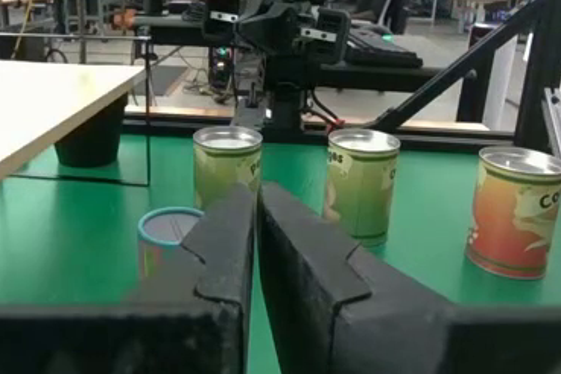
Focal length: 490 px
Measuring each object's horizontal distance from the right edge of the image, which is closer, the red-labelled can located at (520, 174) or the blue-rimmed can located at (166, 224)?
The red-labelled can
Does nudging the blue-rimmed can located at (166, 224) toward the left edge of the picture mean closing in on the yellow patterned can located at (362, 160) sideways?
No
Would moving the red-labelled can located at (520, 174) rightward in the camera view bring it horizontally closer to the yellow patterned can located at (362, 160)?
No
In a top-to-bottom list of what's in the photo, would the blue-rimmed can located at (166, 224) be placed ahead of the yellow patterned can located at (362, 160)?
No
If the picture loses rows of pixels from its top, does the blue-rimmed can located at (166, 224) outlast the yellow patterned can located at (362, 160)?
Yes
